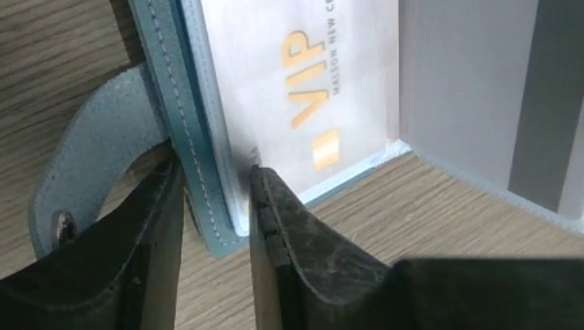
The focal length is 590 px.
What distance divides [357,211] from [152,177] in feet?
0.292

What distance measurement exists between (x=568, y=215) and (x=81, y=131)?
11.4cm

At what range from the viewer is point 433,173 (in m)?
0.209

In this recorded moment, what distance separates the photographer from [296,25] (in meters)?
0.134

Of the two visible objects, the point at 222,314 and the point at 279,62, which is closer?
the point at 279,62

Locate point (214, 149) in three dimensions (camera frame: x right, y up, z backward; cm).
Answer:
(-1.9, 0.4, -14.1)

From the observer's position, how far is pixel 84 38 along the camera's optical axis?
0.391 ft

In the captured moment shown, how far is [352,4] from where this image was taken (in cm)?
13.9

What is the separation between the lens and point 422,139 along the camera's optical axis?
6.65 inches

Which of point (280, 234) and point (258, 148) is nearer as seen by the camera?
point (280, 234)

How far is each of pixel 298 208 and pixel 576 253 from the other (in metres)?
0.232

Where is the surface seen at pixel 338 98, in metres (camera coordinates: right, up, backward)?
(0.012, 0.018, -0.152)

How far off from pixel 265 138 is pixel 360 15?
0.038 meters

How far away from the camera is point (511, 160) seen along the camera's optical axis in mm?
150

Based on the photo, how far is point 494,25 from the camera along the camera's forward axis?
134 millimetres

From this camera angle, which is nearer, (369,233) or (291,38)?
(291,38)

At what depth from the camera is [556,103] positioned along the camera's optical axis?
0.436ft

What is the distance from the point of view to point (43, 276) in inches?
2.95

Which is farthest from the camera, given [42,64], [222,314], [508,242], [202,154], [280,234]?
[508,242]

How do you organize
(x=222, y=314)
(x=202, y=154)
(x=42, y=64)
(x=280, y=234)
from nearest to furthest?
(x=280, y=234) → (x=42, y=64) → (x=202, y=154) → (x=222, y=314)

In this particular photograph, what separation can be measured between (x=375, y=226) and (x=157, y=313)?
0.123m

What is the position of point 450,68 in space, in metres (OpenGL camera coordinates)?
(0.039, 0.024, -0.149)
